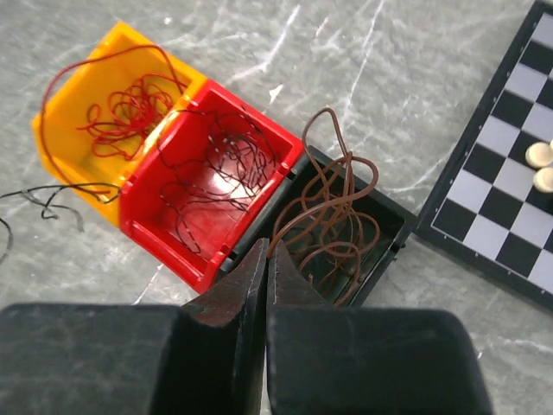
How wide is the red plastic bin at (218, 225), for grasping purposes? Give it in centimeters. 11.9
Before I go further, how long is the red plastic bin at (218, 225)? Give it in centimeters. 17.8
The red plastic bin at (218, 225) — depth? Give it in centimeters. 38.4
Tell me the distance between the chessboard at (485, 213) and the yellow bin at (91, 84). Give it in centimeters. 43.6
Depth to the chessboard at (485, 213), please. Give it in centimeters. 35.2
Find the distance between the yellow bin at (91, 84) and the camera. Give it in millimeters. 356
